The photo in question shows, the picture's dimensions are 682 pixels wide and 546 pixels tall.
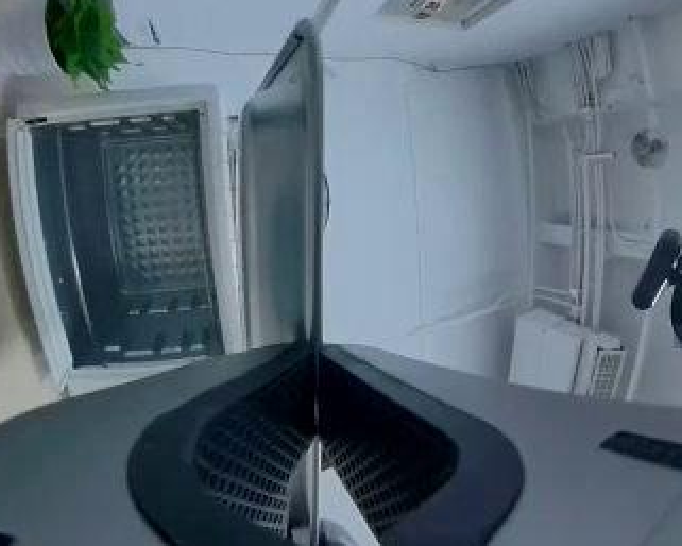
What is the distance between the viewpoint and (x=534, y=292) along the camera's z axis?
96.87 inches

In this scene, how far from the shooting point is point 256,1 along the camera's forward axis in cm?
98.9

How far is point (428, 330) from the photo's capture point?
2305 mm

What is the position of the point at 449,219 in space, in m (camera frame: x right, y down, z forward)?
(0.750, -0.342, 2.149)

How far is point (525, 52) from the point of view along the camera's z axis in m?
1.654

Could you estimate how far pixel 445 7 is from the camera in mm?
1155

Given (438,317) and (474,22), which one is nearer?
(474,22)

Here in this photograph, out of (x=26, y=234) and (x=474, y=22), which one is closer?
(x=26, y=234)

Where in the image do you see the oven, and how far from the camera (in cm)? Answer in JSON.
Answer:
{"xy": [126, 234], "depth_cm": 53.1}

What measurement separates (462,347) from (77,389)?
2457 mm

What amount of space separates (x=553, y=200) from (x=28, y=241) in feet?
9.140

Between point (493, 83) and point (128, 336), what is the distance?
102.60 inches

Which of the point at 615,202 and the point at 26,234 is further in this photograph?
the point at 615,202

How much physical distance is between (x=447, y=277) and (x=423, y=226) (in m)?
0.422

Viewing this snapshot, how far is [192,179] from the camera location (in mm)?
547

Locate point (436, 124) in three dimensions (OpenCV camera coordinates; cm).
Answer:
(66.3, -96.7, 194.6)

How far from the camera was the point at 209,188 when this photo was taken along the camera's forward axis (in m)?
0.342

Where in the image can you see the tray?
[283,190]

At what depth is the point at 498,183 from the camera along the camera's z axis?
220.0 centimetres
